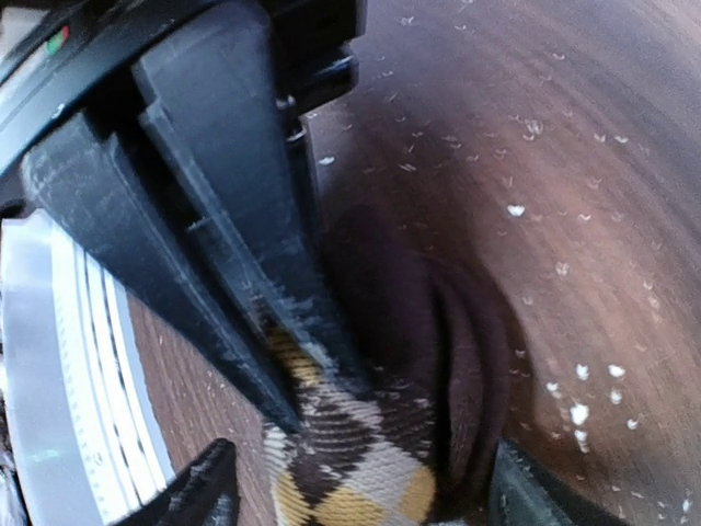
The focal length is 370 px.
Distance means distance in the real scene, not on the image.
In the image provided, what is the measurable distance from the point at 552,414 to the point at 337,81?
0.366ft

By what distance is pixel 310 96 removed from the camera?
99mm

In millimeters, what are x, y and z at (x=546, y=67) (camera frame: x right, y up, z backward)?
(63, 64, -102)

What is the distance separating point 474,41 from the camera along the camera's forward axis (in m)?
0.12

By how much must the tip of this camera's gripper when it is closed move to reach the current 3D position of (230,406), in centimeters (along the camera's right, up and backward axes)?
(-5.5, -0.7, -5.2)

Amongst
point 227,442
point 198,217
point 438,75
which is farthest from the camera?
point 438,75

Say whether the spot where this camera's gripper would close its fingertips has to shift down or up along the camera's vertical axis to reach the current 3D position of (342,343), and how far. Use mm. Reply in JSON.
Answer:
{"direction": "up", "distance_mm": 39}

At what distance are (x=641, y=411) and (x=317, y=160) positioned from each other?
13.9 cm

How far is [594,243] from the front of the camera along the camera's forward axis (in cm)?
8.9

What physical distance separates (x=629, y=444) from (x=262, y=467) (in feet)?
0.43

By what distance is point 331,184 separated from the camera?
135 mm

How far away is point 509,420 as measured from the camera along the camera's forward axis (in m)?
0.09

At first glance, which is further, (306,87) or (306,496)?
(306,87)

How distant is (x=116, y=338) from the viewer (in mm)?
201

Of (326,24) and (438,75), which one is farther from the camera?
(438,75)

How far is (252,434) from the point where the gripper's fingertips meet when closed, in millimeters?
64

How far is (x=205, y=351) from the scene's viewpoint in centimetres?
6.5

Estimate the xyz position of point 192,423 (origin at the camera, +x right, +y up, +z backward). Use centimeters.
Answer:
(-7.8, -7.8, -15.5)

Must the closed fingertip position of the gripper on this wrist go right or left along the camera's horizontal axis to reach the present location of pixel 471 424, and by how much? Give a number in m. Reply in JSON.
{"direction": "right", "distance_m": 0.026}

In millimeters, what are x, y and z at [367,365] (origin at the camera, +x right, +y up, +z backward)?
(2, -22, -77)

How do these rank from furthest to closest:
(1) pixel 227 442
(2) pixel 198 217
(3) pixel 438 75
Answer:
(3) pixel 438 75 → (1) pixel 227 442 → (2) pixel 198 217

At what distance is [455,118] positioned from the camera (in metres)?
0.12

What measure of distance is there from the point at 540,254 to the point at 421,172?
4.7 centimetres

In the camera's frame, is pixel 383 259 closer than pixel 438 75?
Yes

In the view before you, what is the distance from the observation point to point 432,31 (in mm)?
125

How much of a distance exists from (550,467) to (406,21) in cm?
16.8

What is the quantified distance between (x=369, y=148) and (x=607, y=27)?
10.0 cm
